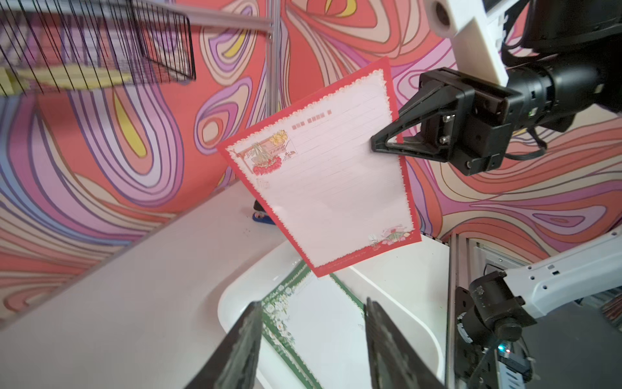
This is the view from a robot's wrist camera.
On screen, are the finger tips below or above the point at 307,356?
above
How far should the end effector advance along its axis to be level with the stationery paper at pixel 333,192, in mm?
about 162 millimeters
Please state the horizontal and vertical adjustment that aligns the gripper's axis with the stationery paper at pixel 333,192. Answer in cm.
2.5 centimeters to the right, then 2.7 centimeters down
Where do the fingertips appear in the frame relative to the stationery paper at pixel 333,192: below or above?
below
